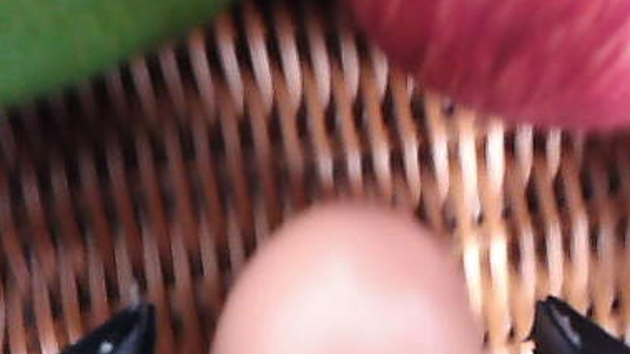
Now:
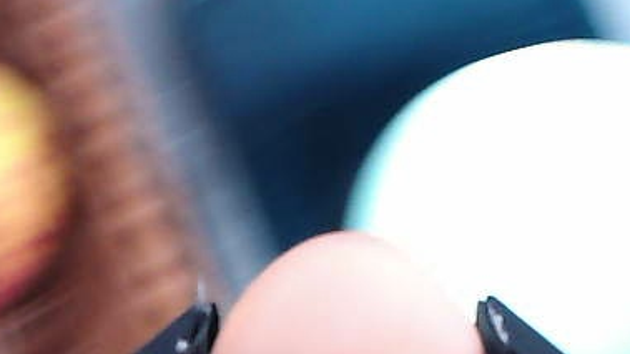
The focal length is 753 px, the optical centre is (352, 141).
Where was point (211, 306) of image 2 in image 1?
on the gripper
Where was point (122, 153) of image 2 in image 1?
out of view
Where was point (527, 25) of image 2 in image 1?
out of view
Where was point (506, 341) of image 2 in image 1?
on the gripper
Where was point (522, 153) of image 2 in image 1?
out of view
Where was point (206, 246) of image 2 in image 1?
out of view
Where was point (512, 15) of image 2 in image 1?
out of view
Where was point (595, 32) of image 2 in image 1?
out of view
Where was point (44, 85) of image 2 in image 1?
out of view
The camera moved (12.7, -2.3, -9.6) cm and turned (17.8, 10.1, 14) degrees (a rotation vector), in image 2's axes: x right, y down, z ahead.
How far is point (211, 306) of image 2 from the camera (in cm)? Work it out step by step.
Same point in image 1: it moves with the camera, so can't triangulate
Estimated depth ≈ 12.4 cm
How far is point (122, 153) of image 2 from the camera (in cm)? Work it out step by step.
Same point in image 1: out of view, so can't triangulate
Estimated depth ≈ 20.4 cm
